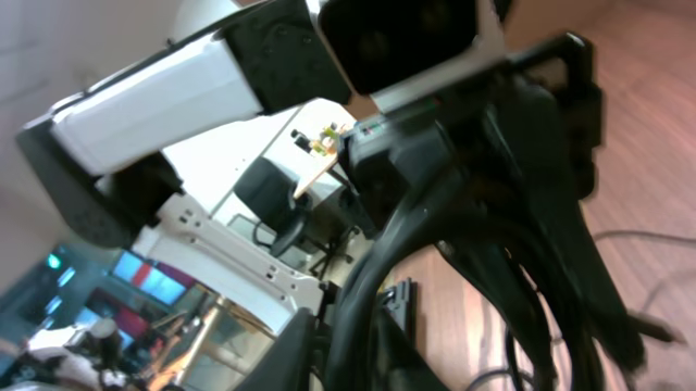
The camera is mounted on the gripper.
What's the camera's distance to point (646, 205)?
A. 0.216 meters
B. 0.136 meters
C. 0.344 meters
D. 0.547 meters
C
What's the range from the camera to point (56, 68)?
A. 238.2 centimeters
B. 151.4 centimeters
A
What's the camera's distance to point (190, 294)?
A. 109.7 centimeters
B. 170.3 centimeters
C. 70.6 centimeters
B
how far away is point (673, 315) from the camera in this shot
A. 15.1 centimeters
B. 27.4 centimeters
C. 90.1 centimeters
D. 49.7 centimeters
B
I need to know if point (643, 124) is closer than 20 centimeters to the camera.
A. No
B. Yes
A
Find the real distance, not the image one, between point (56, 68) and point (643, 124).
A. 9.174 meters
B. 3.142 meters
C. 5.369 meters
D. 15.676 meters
B
